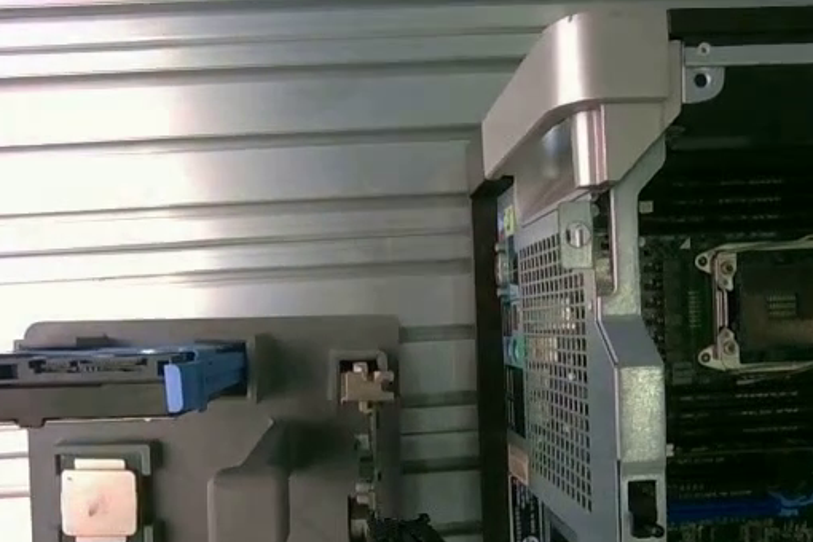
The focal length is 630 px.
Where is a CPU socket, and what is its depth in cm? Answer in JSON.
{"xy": [789, 298], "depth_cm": 36.1}
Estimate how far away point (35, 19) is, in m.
0.366
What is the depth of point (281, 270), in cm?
37.4
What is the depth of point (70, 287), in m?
0.372
